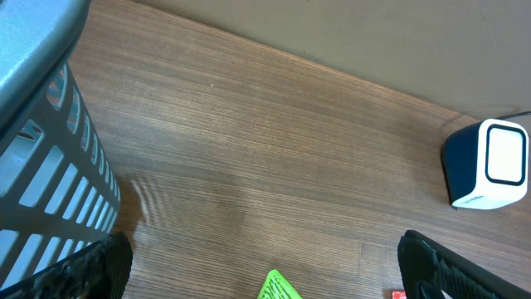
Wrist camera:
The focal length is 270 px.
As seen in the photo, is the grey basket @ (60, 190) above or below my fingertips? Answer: In the photo, the grey basket @ (60, 190) is above the fingertips.
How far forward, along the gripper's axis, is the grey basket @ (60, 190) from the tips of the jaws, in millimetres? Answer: 53 mm from the fingertips.
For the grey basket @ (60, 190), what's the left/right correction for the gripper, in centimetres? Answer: My estimate is 11.5 cm to the left.
